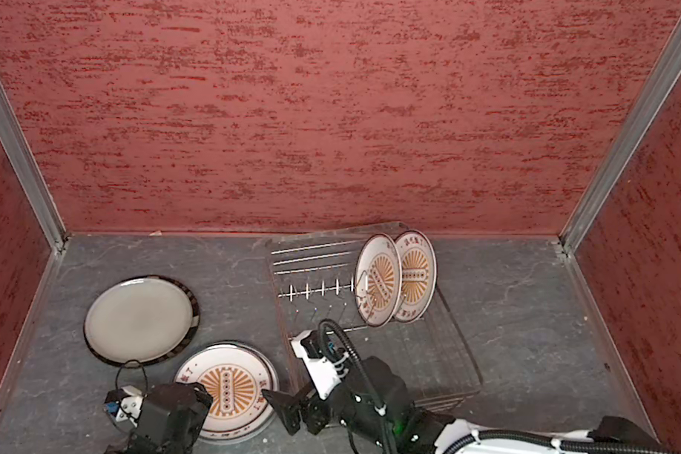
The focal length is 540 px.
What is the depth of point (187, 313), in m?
1.067
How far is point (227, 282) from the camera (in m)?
1.163
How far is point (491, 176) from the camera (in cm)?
115.3
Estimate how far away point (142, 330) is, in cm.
104.4
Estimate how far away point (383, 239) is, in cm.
102.1
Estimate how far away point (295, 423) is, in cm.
75.7
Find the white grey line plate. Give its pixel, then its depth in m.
(145, 320), 1.057 m
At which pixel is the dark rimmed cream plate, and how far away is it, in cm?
(135, 321), 105.6 cm
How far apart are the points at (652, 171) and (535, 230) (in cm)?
29.4
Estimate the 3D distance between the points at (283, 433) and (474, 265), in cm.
58.5
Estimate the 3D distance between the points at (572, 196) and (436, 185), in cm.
31.7
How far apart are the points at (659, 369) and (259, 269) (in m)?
0.797
